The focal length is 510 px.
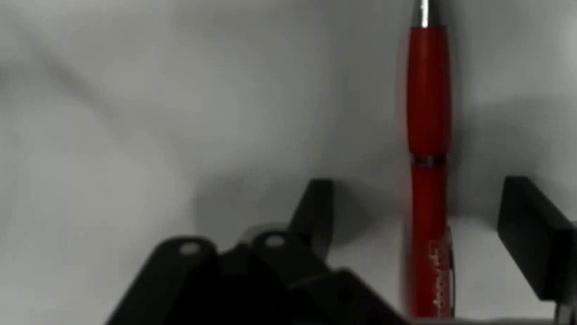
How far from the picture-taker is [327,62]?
15.4 cm

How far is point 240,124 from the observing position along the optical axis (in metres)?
0.16

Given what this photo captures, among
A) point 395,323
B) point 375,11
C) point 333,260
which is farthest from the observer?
point 333,260

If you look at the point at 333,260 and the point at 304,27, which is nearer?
the point at 304,27

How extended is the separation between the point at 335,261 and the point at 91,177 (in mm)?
82

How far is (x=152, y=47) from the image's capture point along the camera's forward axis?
0.15 m

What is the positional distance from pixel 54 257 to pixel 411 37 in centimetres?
13.1

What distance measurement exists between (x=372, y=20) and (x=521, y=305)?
11.3 centimetres

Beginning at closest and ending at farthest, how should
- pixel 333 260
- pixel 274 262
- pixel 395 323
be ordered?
pixel 395 323 → pixel 274 262 → pixel 333 260

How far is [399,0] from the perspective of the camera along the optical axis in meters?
0.15

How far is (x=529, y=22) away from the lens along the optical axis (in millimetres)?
151

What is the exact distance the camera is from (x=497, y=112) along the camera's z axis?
15.9cm

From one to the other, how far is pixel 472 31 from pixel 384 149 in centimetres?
4.5

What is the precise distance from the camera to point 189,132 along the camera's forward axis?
0.523ft

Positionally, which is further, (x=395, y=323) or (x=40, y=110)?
(x=40, y=110)

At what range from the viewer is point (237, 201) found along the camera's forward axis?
0.17 m

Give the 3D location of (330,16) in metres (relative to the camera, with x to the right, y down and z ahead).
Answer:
(0.013, -0.043, 0.150)

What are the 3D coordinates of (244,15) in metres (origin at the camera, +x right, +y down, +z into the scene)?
(-0.013, -0.043, 0.150)

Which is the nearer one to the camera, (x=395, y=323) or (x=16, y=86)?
(x=395, y=323)

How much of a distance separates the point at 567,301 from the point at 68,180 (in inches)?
5.55

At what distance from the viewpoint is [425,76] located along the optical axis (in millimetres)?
147

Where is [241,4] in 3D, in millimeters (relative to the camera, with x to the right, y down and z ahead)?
(-13, -46, 149)

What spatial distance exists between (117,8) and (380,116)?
0.08 meters
